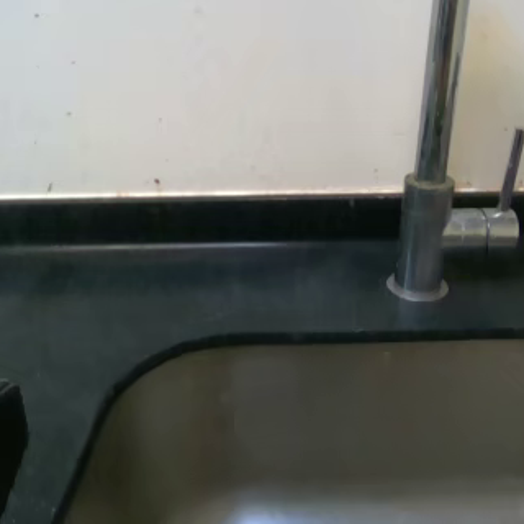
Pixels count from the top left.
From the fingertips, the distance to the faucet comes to 0.335 metres.
